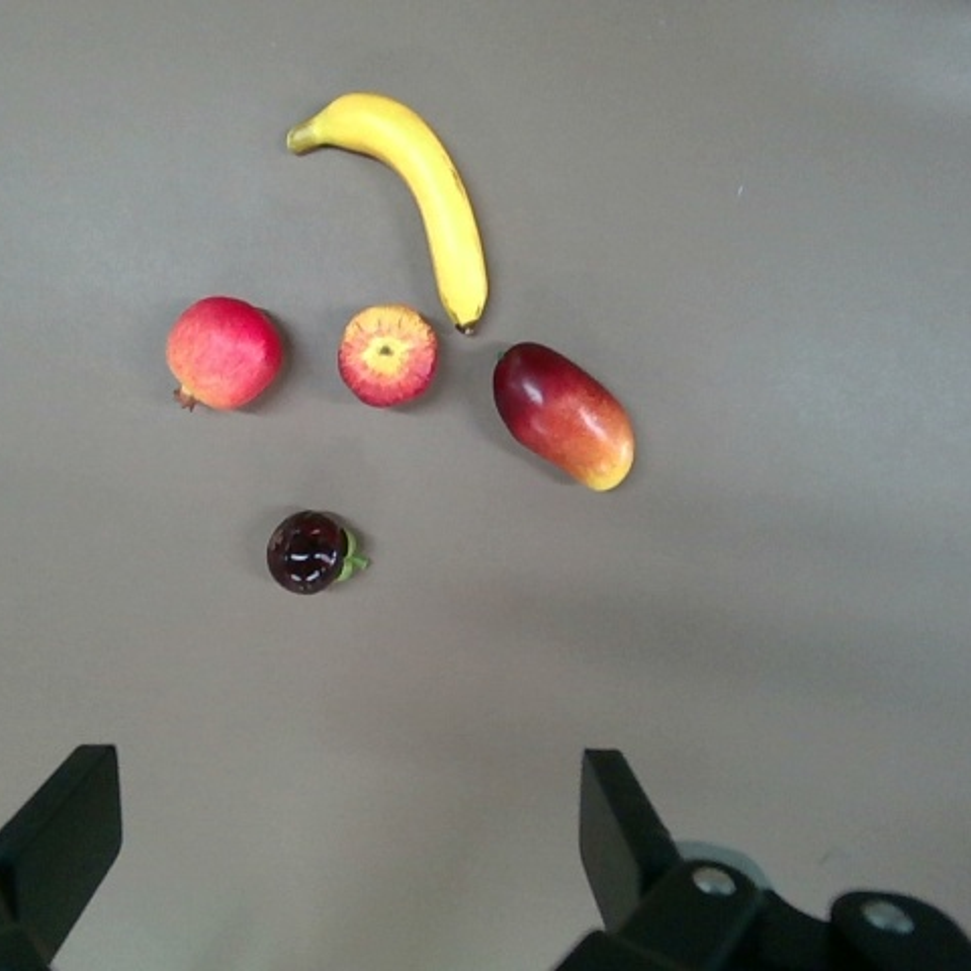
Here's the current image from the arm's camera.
Would the small dark round fruit at <308, 551> sit on the right once the photo is rotated through 180 degrees? yes
In top-left-origin pixel coordinates, would checking whether the y of the small dark round fruit at <308, 551> is below the y of the larger plain red fruit at <223, 344> numerically return true? no
To remove the small dark round fruit at <308, 551> from the shot by discarding one half, left or right, which half goes? left
Sharing only one half of the picture, left or right, which half would mostly show the larger plain red fruit at <223, 344>? left
